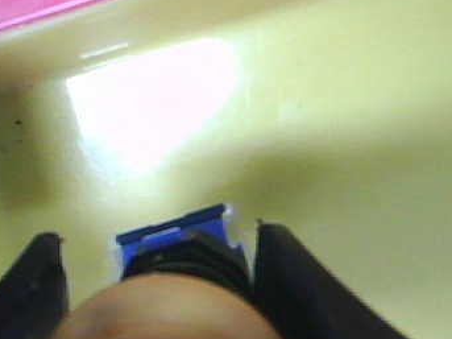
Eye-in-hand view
**Question:** Please report the distance between the fingertips and the yellow tray at (365, 82).
**Answer:** 8.1 cm

